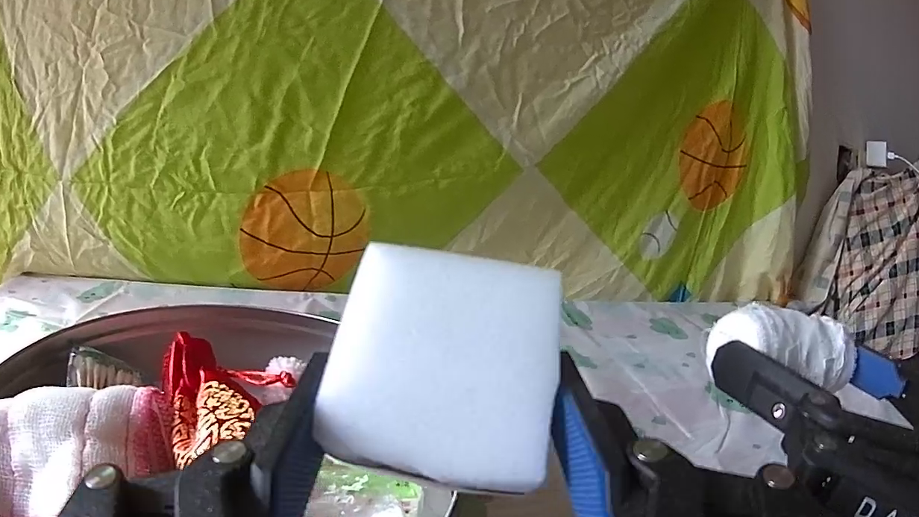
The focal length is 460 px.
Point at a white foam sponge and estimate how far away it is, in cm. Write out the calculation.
Position in the image: (442, 374)
Edge pixels: (332, 349), (556, 387)
Apparent span = √((556 − 332)² + (387 − 349)²) = 227 px
True span ≈ 5.2 cm
Depth = focal length × true span / apparent span = 460 × 5.2 / 227 = 10.5 cm
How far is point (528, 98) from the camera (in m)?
0.486
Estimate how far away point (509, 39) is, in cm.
46.4
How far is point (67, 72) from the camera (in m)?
0.376
